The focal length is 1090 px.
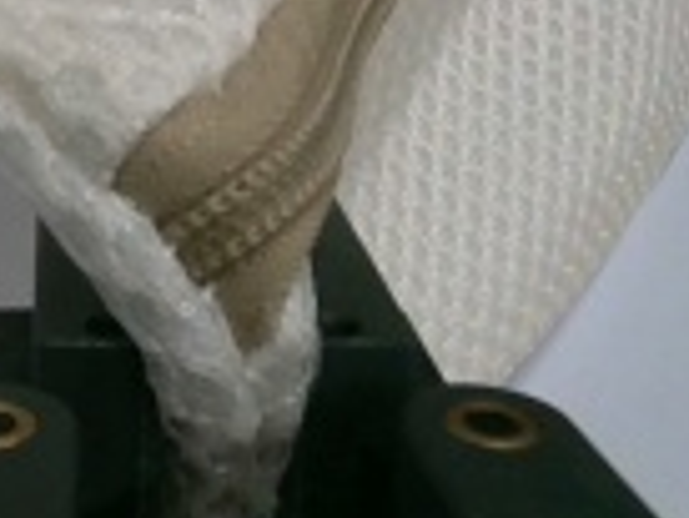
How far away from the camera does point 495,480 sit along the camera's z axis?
0.230 feet

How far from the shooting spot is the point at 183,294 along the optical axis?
79mm

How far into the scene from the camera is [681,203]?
21.1cm

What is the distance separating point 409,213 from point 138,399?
62 mm

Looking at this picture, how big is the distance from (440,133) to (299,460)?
0.235ft

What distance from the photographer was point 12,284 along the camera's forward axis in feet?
0.47

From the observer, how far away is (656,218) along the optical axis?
0.21 meters

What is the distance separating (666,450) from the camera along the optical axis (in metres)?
0.18

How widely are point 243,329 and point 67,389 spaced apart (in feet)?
0.04

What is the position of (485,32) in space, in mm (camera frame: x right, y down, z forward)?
(19, -32, 159)

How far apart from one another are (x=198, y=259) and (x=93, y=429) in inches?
0.58

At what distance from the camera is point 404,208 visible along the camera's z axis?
0.14m

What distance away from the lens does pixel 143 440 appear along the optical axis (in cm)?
8.1

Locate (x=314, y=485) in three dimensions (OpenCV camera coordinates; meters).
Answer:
(-0.002, 0.016, 0.080)

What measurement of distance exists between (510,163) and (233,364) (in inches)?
3.16

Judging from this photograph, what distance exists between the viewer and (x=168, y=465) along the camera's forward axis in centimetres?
8.6

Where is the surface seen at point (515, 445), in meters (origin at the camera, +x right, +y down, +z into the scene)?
(0.010, 0.012, 0.075)
